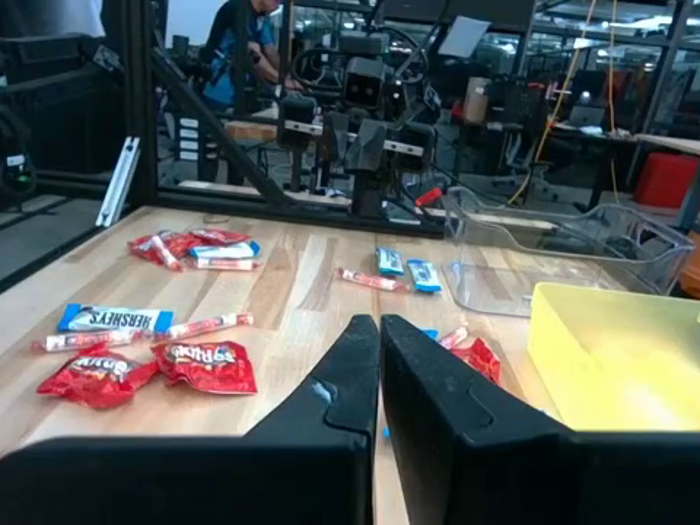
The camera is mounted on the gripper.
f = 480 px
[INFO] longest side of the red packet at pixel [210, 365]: 3 inches
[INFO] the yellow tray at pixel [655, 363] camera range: 18 inches
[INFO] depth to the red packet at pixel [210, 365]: 15 inches
